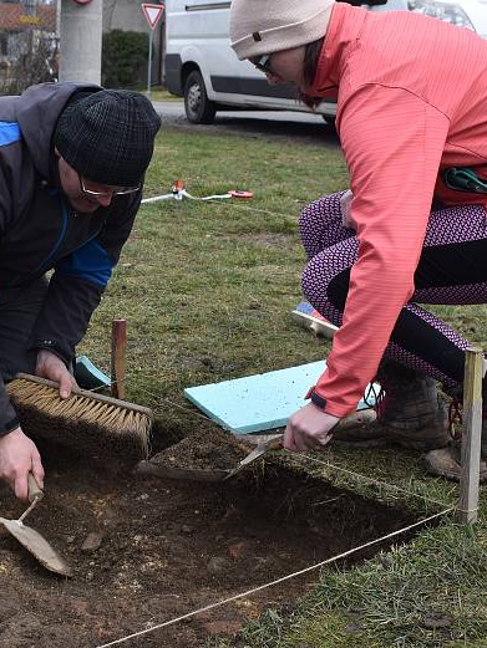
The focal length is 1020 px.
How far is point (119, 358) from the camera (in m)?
3.479
